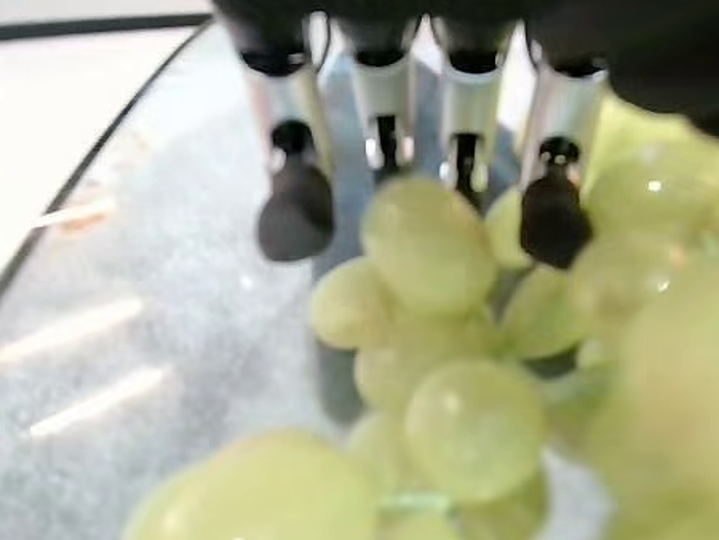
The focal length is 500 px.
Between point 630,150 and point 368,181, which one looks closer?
point 630,150

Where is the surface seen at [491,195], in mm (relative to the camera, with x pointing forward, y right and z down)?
(176, 48, -27)

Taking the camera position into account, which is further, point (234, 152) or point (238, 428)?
point (234, 152)

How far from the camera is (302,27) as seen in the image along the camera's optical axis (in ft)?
0.286

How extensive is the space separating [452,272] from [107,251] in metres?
0.109

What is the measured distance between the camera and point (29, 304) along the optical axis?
15.2 centimetres

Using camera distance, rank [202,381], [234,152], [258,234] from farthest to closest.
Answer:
[234,152] → [202,381] → [258,234]

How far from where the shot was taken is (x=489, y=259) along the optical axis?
11.5cm

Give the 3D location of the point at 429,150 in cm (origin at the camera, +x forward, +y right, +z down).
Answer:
(18.4, 2.6, -4.4)

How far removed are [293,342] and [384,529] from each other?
75 millimetres

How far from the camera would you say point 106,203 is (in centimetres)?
23.9

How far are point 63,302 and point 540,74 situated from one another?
0.141m

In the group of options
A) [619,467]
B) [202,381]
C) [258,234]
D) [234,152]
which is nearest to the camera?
[619,467]

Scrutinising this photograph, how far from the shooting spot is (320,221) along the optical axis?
105 millimetres

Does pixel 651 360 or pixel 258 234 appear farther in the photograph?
pixel 258 234

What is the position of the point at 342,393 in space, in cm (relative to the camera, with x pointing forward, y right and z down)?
(12.8, -0.4, 3.2)

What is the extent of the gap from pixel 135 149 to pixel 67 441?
14.5 centimetres

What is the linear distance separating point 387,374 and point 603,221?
2.64 inches

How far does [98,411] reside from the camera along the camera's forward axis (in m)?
0.126

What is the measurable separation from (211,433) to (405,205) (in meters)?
0.071

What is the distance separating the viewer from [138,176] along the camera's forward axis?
250 millimetres

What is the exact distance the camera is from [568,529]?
93 mm

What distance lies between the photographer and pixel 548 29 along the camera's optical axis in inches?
2.43
